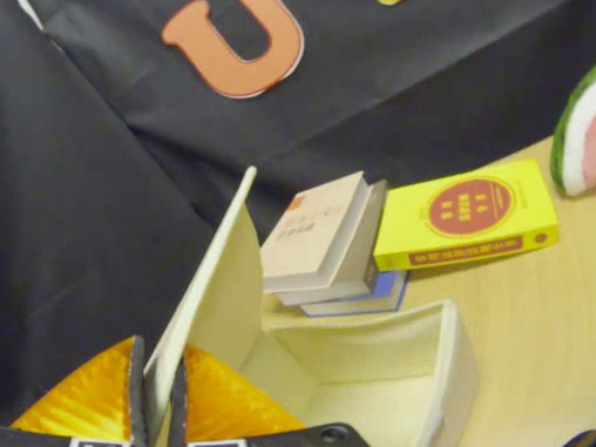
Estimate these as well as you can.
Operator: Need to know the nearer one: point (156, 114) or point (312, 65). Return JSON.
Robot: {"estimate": "point (312, 65)"}
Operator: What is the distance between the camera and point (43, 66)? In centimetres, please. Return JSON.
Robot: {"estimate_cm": 77.8}
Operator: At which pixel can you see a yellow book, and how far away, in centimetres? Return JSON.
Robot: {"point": [465, 215], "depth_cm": 53.5}
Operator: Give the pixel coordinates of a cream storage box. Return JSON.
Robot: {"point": [418, 380]}
